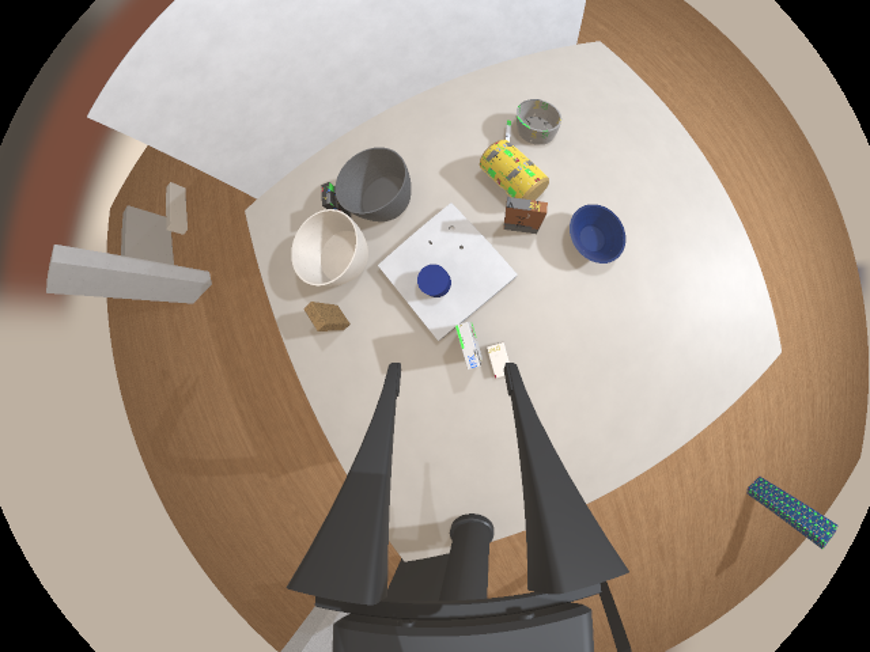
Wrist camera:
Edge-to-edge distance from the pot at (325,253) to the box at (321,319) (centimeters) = 2.8
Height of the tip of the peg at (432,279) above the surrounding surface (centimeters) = 3.6
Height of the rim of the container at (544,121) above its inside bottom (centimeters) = 4.9
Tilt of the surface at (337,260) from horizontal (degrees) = 0
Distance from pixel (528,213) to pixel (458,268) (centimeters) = 14.8
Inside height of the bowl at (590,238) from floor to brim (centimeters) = 3.4
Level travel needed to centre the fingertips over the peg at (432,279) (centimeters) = 11.7
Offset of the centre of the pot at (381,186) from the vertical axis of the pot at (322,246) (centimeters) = 14.2
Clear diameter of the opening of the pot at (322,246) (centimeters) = 13.2
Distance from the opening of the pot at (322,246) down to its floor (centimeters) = 7.7
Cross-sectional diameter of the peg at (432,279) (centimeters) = 5.0
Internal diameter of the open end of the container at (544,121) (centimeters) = 8.1
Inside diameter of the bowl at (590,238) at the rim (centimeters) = 9.7
